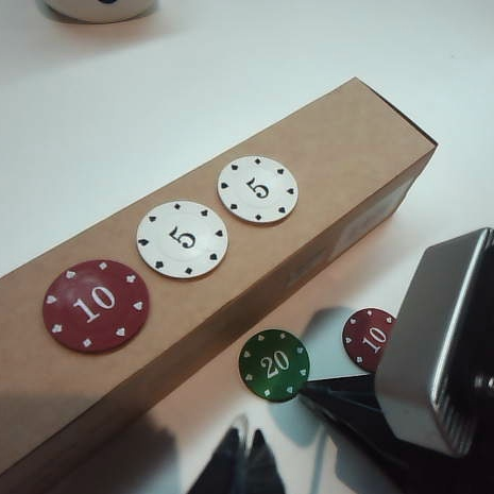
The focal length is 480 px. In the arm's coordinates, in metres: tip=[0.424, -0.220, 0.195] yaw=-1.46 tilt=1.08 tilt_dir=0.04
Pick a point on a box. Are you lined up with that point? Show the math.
Box: pixel (345, 138)
Where the gripper would land if lowered straight down: below the image
Gap right in the image ≈ 0.047 m
Gap up in the image ≈ 0.174 m
Image right, in the arm's axes = (cos(yaw), sin(yaw)) = (cos(-1.46), sin(-1.46)) = (0.111, -0.994)
Image up, in the arm's axes = (-sin(yaw), cos(yaw)) = (0.994, 0.111)
Move = gap right × image right + gap up × image up = 0.047 × (0.111, -0.994) + 0.174 × (0.994, 0.111) = (0.178, -0.027) m
Target = tip + move = (0.424, -0.220) + (0.178, -0.027) = (0.602, -0.247) m
Length of the move = √(0.178² + (-0.027)²) = 0.180 m
Lined up (within 0.02 m)? 0.180 ≥ 0.02, so no
